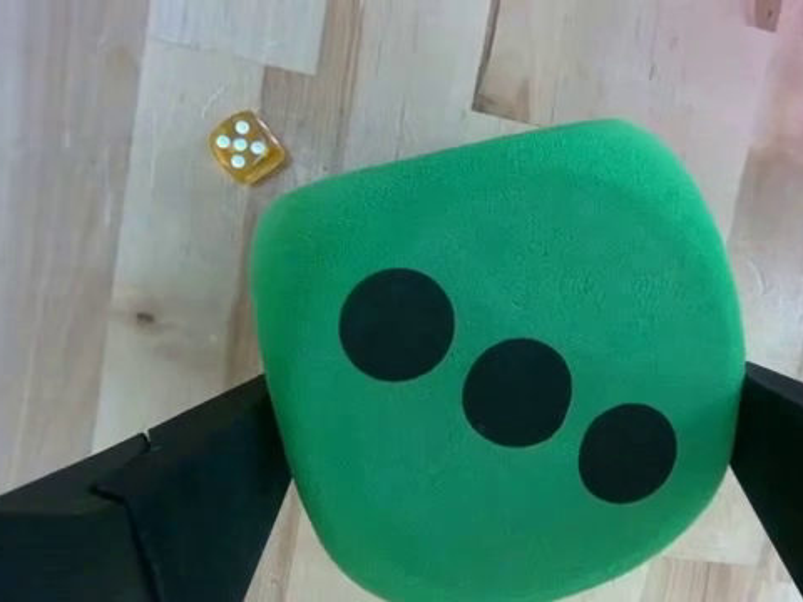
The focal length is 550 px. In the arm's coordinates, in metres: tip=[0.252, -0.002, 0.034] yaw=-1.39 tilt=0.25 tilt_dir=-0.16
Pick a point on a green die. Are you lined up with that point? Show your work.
Green die: at (496, 291)
Spot straight below the gripper: (523, 391)
Gap right in the image ≈ -0.009 m
Gap up in the image ≈ 0.023 m
Image right, in the arm's axes = (cos(yaw), sin(yaw)) = (cos(-1.39), sin(-1.39)) = (0.180, -0.984)
Image up, in the arm's axes = (-sin(yaw), cos(yaw)) = (0.984, 0.180)
Move = gap right × image right + gap up × image up = -0.009 × (0.180, -0.984) + 0.023 × (0.984, 0.180) = (0.021, 0.013) m
Target = tip + move = (0.252, -0.002) + (0.021, 0.013) = (0.273, 0.011) m
Distance to move = √(0.021² + 0.013²) = 0.025 m
Lined up (within 0.02 m)? 0.025 ≥ 0.02, so no
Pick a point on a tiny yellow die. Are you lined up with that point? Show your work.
Tiny yellow die: at (246, 147)
Spot straight below the gripper: (523, 391)
Gap right in the image ≈ -0.066 m
Gap up in the image ≈ 0.053 m
Image right, in the arm's axes = (cos(yaw), sin(yaw)) = (cos(-1.39), sin(-1.39)) = (0.180, -0.984)
Image up, in the arm's axes = (-sin(yaw), cos(yaw)) = (0.984, 0.180)
Move = gap right × image right + gap up × image up = -0.066 × (0.180, -0.984) + 0.053 × (0.984, 0.180) = (0.040, 0.074) m
Target = tip + move = (0.252, -0.002) + (0.040, 0.074) = (0.292, 0.072) m
Distance to move = √(0.040² + 0.074²) = 0.084 m
Lined up (within 0.02 m)? 0.084 ≥ 0.02, so no
